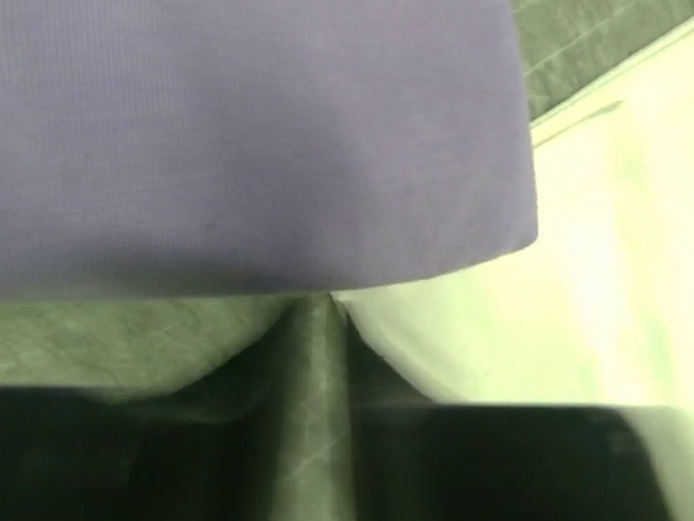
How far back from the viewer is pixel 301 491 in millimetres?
207

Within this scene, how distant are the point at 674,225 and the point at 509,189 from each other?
6.38 inches

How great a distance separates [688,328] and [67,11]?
28.4 cm

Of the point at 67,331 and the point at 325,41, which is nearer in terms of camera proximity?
the point at 325,41

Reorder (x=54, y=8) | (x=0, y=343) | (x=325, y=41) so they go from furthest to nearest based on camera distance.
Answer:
(x=0, y=343) → (x=325, y=41) → (x=54, y=8)

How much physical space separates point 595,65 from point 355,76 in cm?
15.5

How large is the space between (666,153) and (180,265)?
226mm

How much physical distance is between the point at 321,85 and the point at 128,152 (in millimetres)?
34

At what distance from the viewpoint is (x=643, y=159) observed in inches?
8.38

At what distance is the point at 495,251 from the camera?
0.117 m

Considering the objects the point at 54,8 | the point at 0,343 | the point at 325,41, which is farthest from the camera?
the point at 0,343

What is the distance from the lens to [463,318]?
208 millimetres

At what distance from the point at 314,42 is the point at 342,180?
2.3 cm

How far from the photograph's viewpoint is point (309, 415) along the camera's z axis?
199mm

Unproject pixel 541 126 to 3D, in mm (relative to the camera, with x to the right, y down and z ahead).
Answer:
(78, -54, 196)

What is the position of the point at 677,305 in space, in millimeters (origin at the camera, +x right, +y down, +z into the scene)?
(161, 22, 238)

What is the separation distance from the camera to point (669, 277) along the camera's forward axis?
0.233 metres

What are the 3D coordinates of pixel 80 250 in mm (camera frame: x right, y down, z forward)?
(-35, -1, 62)

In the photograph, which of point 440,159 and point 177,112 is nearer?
point 177,112

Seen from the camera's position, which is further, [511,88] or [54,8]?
[511,88]

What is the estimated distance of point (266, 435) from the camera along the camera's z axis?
0.101 m

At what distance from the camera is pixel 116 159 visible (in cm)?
6.3

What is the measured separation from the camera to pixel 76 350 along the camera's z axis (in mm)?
169
